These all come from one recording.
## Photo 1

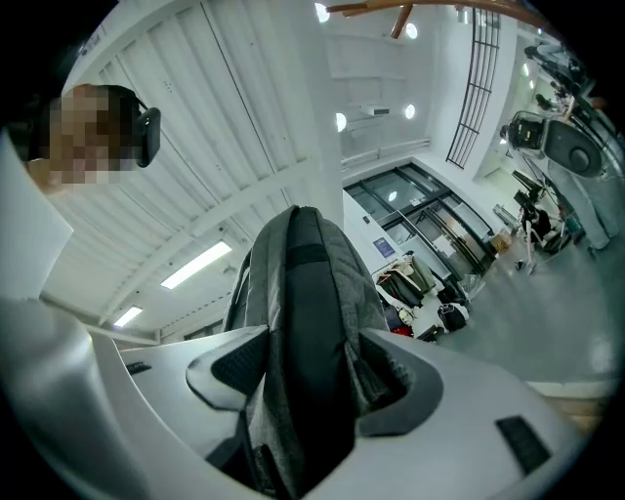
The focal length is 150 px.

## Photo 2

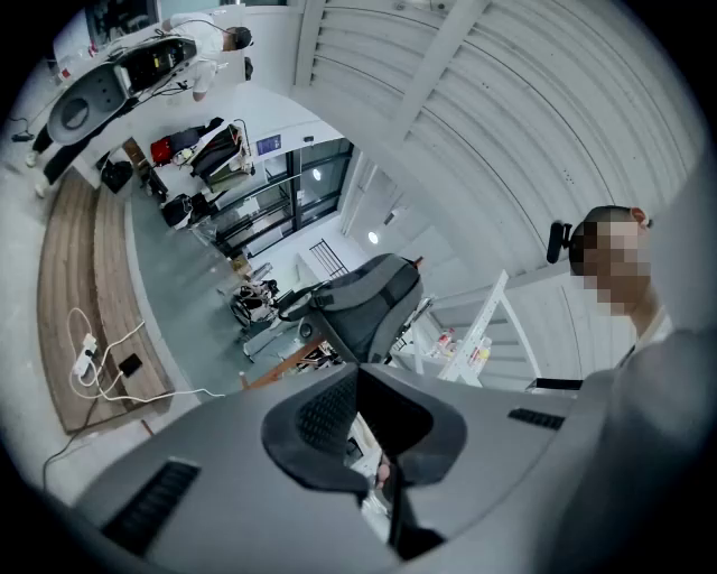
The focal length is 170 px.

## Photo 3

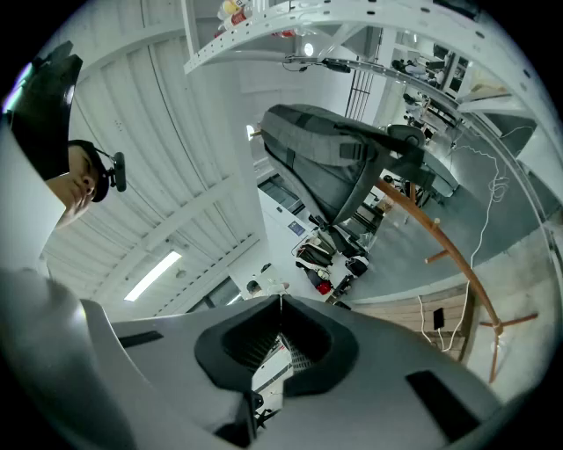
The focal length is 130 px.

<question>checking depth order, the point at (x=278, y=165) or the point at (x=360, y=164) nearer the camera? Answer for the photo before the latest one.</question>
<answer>The point at (x=278, y=165).</answer>
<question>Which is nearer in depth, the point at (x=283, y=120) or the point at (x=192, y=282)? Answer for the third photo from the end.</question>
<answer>The point at (x=283, y=120).</answer>
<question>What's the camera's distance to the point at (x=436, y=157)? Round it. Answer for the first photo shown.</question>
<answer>3.2 m.</answer>
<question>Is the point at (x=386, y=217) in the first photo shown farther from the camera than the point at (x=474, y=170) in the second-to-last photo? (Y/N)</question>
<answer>Y.</answer>
